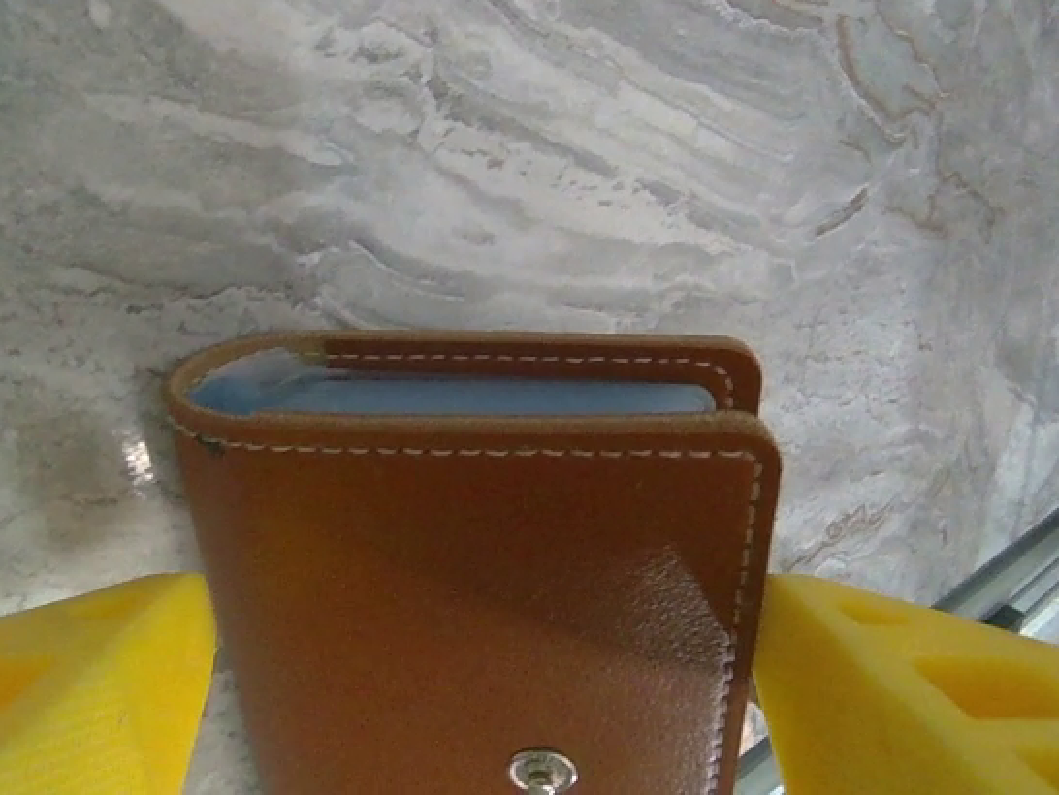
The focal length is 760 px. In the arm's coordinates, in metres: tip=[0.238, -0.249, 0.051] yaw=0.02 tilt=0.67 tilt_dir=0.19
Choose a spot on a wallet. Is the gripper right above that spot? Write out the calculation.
Wallet: at (481, 543)
Going straight down, the gripper lands at: (481, 617)
Offset right in the picture ≈ -0.002 m
Offset up in the picture ≈ 0.013 m
Picture right, in the arm's axes = (cos(yaw), sin(yaw)) = (cos(0.02), sin(0.02)) = (1.000, 0.020)
Picture up, in the arm's axes = (-sin(yaw), cos(yaw)) = (-0.020, 1.000)
Move = offset right × picture right + offset up × picture up = -0.002 × (1.000, 0.020) + 0.013 × (-0.020, 1.000) = (-0.002, 0.013) m
Target = tip + move = (0.238, -0.249) + (-0.002, 0.013) = (0.236, -0.236) m
Distance to move = √((-0.002)² + 0.013²) = 0.013 m
Lined up (within 0.02 m)? 0.013 < 0.02, so yes
